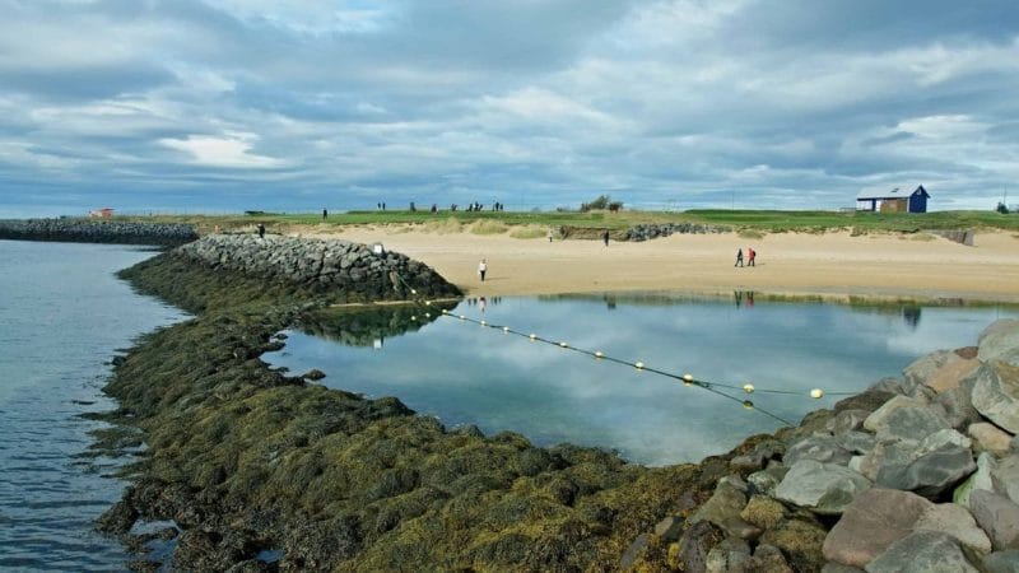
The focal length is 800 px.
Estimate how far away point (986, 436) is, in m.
6.742
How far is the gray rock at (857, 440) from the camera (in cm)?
753.5
